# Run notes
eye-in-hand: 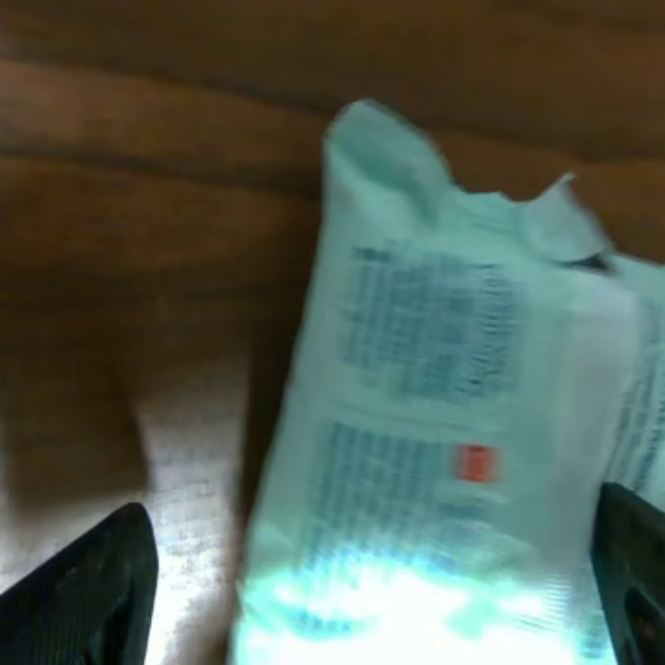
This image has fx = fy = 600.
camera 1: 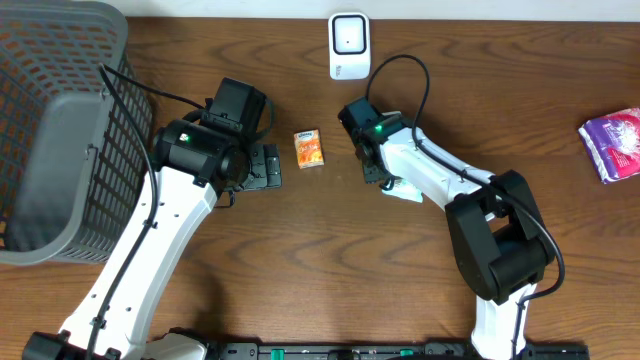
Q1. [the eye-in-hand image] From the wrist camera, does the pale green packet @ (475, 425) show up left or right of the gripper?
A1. right

